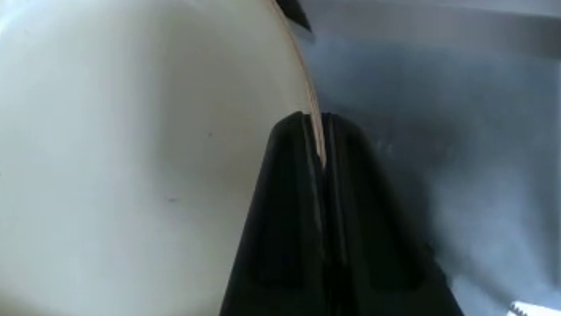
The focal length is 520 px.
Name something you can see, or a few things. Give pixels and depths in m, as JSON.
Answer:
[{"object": "plate", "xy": [75, 146], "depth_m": 0.175}]

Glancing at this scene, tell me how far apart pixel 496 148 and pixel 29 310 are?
0.794 m

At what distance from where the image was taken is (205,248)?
0.552 ft

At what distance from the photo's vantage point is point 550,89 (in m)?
0.789

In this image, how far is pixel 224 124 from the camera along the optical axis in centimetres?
16.1

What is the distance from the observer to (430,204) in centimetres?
89.7

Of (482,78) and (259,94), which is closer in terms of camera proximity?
(259,94)

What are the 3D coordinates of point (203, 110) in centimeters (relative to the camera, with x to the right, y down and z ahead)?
(-2.4, -1.5, 16.3)

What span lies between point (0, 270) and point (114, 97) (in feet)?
0.234

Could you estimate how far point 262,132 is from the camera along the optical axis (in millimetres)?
154

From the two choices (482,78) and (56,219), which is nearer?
(56,219)

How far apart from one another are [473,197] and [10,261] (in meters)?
0.806

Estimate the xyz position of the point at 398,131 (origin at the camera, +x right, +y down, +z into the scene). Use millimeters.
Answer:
(205, -47, 893)

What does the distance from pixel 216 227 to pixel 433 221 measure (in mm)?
790

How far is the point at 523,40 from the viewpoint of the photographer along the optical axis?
70.2 cm

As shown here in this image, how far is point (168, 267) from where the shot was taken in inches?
6.74

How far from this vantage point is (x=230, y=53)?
6.10 inches
